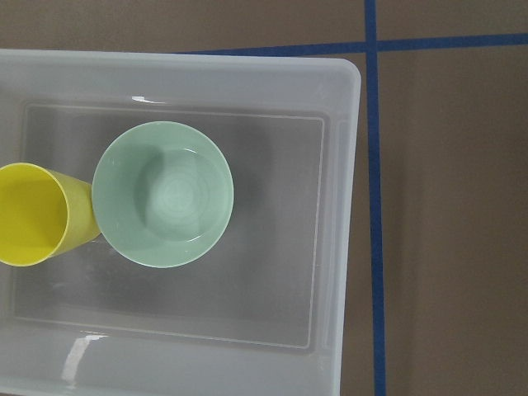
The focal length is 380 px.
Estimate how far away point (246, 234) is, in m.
0.35
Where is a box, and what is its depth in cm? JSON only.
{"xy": [242, 321], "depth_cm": 34.9}
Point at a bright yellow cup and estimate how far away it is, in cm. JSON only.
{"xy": [46, 214], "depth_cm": 33.6}
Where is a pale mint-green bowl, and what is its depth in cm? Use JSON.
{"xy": [162, 187], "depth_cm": 35.7}
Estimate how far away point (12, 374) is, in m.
0.30
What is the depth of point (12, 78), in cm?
31.5
